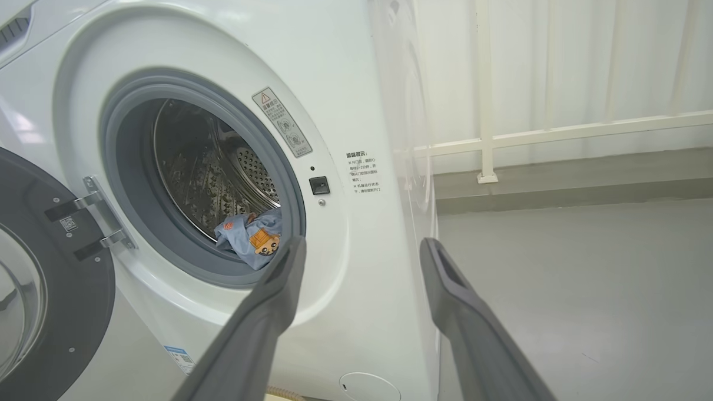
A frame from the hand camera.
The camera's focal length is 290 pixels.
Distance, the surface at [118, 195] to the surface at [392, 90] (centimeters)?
46.2 centimetres.

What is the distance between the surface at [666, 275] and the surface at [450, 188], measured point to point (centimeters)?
61.7 centimetres.

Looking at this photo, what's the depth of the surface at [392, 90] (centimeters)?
28.5 centimetres.

